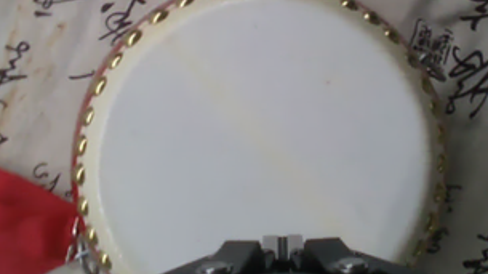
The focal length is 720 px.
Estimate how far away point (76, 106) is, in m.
0.412
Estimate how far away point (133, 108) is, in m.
0.302
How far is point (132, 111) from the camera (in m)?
0.302
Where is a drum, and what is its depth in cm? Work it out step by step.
Pixel: (261, 127)
Edges: (76, 140), (438, 112)
Apparent size = √((438 − 76)² + (140 − 112)²) = 363 px
Actual size ≈ 15.5 cm
Distance = focal length × actual size / apparent size = 720 × 15.5 / 363 = 30.7 cm
